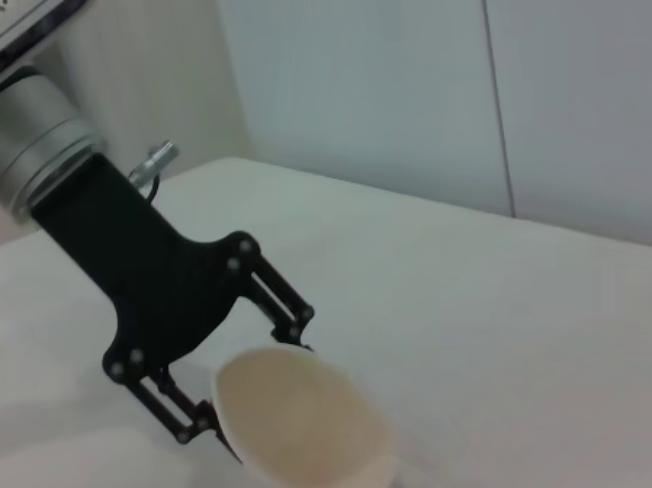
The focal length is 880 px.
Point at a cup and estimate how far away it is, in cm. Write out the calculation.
Location: (305, 424)
Edges: (265, 480), (344, 374)
Apparent size = sqrt((344 - 265)^2 + (480 - 374)^2) = 132 px
Physical size: about 5.8 cm
Distance = focal length * physical size / apparent size = 880 * 5.8 / 132 = 38.7 cm
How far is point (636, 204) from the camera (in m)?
0.60
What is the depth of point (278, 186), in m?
0.87
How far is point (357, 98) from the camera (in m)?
0.80
